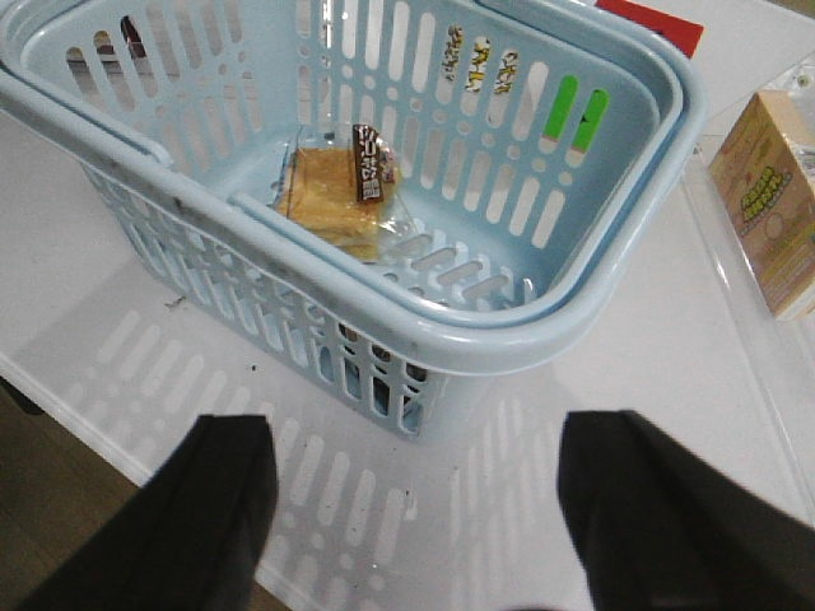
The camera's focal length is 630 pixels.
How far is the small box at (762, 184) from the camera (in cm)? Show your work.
Real span ≈ 15.1 cm
Edge pixels: (762, 91), (762, 290)
Span in the image = 290 - 91 = 199 px
Distance = focal length * real span / span in the image = 630 * 15.1 / 199 = 47.8 cm
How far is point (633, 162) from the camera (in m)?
0.282
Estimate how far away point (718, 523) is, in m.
0.077
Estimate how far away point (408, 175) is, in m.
0.475
